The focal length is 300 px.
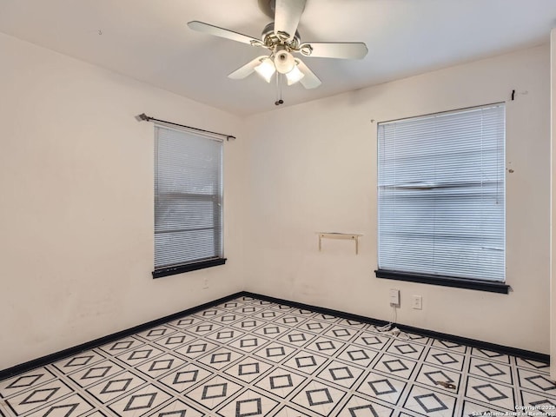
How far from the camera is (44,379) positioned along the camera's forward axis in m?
2.13

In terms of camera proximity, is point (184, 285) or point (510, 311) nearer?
point (510, 311)

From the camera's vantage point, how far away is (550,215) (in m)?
2.18

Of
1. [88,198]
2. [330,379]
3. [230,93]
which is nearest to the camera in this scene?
[330,379]

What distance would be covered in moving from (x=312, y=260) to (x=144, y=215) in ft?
6.16

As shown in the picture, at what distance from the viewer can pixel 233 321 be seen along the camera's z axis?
10.6 feet

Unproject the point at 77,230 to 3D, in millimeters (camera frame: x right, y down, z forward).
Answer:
(-1674, 185, 2527)

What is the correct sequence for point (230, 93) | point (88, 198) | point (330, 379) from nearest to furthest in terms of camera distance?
1. point (330, 379)
2. point (88, 198)
3. point (230, 93)

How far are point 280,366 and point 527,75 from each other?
296 cm

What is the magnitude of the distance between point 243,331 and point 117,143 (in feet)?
7.01

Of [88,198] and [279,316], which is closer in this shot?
[88,198]

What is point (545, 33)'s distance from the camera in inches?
84.2

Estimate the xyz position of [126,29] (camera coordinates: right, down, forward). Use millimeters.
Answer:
(-1051, -1243, 2096)

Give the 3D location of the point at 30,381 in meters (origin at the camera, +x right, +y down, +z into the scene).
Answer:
(-1.72, 1.20, 2.10)

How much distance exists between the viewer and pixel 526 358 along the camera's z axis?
2352 mm

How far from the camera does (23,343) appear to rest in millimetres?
2225

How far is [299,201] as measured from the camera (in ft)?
11.9

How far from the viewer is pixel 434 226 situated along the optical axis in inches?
109

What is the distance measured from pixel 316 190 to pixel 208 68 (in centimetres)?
168

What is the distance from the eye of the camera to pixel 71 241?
8.17 feet

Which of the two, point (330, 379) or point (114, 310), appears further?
point (114, 310)

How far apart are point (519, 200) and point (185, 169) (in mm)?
3153

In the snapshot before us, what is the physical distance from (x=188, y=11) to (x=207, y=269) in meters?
2.66
